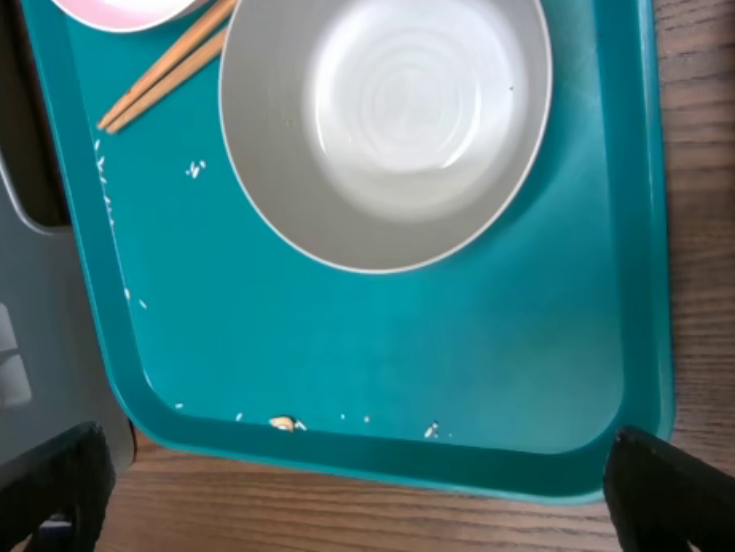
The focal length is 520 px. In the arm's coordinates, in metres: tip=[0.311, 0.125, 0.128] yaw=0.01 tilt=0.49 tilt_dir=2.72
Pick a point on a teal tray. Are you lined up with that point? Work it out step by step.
Teal tray: at (504, 343)
Going straight down, the gripper lands at: (498, 282)
Error right in the image ~ 0.004 m
Error up in the image ~ -0.026 m
Image right, in the arm's axes = (cos(yaw), sin(yaw)) = (cos(0.01), sin(0.01)) = (1.000, 0.010)
Image up, in the arm's axes = (-sin(yaw), cos(yaw)) = (-0.010, 1.000)
Move = error right * image right + error up * image up = 0.004 * (1.000, 0.010) + (-0.026) * (-0.010, 1.000) = (0.004, -0.026) m
New position = tip + move = (0.311, 0.125) + (0.004, -0.026) = (0.315, 0.099) m
Length of the move = sqrt(0.004**2 + (-0.026)**2) = 0.026 m
Lined up (within 0.02 m)? 0.026 >= 0.02, so no
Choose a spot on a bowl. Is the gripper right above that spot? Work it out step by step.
Bowl: at (386, 74)
Going straight down, the gripper lands at: (498, 282)
Error right in the image ~ -0.049 m
Error up in the image ~ 0.082 m
Image right, in the arm's axes = (cos(yaw), sin(yaw)) = (cos(0.01), sin(0.01)) = (1.000, 0.010)
Image up, in the arm's axes = (-sin(yaw), cos(yaw)) = (-0.010, 1.000)
Move = error right * image right + error up * image up = -0.049 * (1.000, 0.010) + 0.082 * (-0.010, 1.000) = (-0.050, 0.082) m
New position = tip + move = (0.311, 0.125) + (-0.050, 0.082) = (0.261, 0.207) m
Length of the move = sqrt((-0.050)**2 + 0.082**2) = 0.096 m
Lined up (within 0.02 m)? 0.096 >= 0.02, so no
